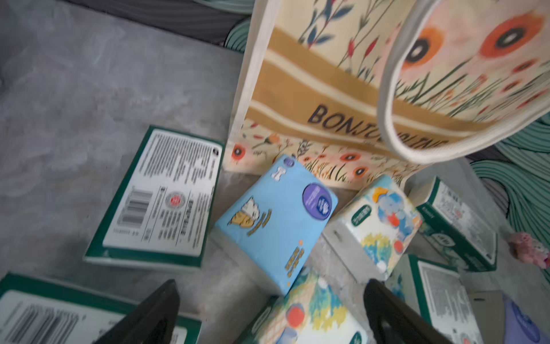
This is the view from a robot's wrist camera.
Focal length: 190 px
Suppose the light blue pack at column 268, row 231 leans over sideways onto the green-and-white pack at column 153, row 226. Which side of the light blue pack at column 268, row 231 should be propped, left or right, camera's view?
left
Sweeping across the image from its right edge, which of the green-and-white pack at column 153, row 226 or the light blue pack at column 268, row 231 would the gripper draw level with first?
the light blue pack
